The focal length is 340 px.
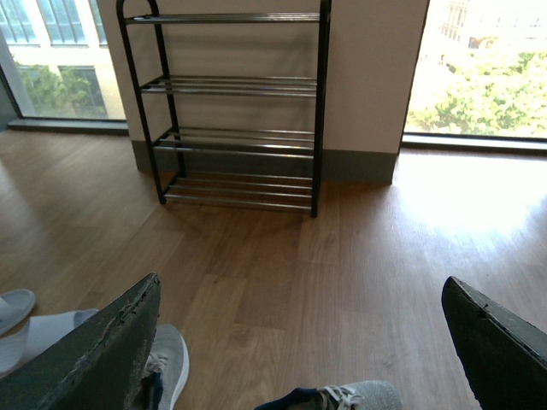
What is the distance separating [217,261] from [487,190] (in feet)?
3.061

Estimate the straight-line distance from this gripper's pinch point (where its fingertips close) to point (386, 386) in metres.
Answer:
0.547

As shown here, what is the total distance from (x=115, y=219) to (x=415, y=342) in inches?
33.59

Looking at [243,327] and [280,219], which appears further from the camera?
[280,219]

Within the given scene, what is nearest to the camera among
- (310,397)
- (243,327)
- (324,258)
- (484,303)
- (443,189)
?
(484,303)

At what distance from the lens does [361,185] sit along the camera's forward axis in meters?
1.180

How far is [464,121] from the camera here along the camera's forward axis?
1.432 m

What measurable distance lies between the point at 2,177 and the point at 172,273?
879mm

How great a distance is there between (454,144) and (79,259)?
1399mm

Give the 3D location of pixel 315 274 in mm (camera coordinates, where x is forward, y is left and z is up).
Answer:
(814, -101, -157)

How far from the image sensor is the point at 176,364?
590 millimetres

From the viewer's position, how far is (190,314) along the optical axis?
0.718 metres

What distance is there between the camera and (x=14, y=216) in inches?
39.93

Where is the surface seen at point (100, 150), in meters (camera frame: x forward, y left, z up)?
(1.425, 0.729, 0.246)

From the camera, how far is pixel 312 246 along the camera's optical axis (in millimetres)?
903

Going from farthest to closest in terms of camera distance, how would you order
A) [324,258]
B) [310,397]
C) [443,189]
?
[443,189], [324,258], [310,397]

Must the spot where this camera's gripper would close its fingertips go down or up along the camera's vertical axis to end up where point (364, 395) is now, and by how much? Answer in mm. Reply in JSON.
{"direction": "down", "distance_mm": 260}

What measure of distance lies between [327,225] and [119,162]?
0.868 metres

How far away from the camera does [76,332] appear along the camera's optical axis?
0.072 m

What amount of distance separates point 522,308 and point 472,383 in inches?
31.83

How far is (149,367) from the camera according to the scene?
55.6 centimetres

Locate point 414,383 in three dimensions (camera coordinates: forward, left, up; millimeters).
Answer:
(590, -247, -306)

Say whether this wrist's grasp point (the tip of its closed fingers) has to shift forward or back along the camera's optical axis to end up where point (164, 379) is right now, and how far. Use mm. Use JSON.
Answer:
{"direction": "forward", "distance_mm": 449}

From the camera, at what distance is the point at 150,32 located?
100.1 cm

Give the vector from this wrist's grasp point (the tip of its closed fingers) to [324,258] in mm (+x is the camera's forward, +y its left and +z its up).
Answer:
(763, -121, -103)

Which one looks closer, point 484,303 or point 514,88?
point 484,303

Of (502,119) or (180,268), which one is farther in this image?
(502,119)
